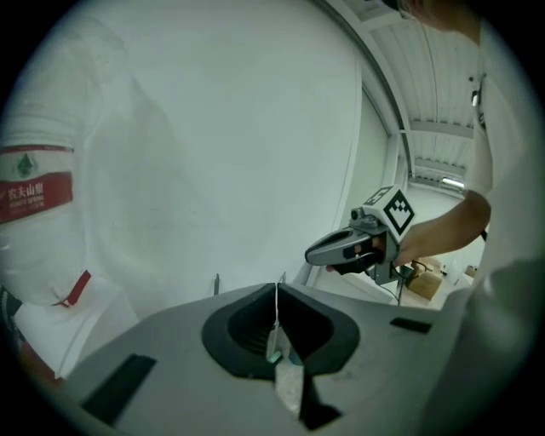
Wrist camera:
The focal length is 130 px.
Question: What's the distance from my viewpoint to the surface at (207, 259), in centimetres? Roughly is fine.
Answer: 47 centimetres

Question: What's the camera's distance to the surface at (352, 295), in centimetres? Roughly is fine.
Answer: 61 centimetres

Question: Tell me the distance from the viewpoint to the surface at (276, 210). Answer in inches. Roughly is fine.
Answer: 23 inches

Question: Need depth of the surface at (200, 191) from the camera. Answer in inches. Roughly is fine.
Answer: 15 inches

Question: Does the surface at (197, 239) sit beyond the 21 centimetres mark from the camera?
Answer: yes

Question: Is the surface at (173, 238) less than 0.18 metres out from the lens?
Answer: no

